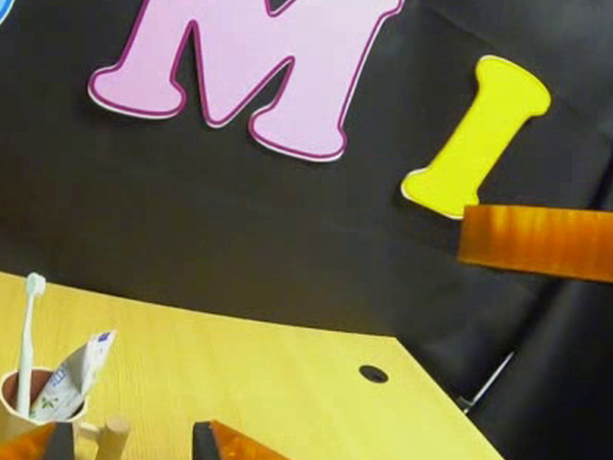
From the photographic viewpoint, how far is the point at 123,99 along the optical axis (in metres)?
0.547

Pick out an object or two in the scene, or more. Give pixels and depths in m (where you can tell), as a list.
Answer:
- white toothbrush [29,328]
- toothpaste tube [80,374]: 0.341 m
- cream cup [21,412]

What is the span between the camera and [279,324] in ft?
2.825

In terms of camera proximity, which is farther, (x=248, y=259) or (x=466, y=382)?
(x=466, y=382)

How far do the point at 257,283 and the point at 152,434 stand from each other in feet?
1.108

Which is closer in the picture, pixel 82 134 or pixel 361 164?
pixel 82 134

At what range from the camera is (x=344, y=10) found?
60.2 centimetres

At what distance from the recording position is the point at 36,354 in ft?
1.702

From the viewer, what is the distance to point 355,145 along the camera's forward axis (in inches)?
27.86

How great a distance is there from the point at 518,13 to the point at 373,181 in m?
0.405

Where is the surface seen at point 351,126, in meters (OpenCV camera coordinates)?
(0.069, -0.161, 0.691)

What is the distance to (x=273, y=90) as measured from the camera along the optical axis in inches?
24.51

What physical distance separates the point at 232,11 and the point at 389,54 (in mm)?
233

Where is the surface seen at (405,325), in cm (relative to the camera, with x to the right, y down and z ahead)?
(20.2, 20.8, 96.1)

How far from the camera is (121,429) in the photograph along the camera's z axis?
1.179ft

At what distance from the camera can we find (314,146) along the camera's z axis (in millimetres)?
683

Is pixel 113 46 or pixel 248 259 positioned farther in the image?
pixel 248 259

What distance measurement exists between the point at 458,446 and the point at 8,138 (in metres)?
0.826
